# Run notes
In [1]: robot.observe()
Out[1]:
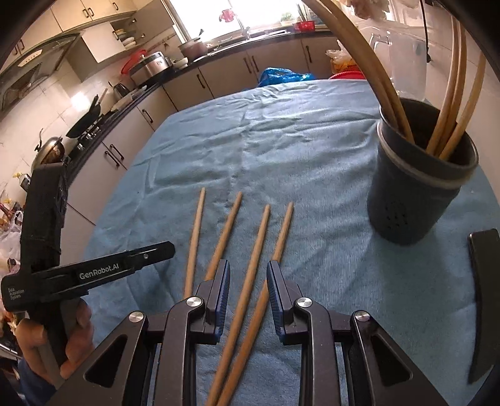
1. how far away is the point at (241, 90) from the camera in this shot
About 116.3 centimeters
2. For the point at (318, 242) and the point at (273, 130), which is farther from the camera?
The point at (273, 130)
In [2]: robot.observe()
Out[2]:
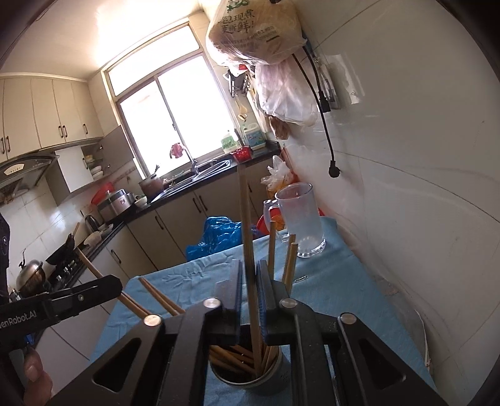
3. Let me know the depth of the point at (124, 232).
About 140.0 centimeters
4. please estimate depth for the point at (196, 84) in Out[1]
About 115.3 centimeters
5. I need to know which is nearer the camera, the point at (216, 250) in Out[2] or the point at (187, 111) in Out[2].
The point at (216, 250) in Out[2]
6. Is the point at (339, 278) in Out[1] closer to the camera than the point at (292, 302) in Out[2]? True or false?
False
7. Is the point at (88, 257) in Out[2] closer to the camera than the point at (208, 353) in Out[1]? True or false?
False
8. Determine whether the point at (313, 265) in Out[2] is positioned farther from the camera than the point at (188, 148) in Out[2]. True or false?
False
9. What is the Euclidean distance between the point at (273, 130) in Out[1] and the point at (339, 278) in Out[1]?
About 22.9 centimeters
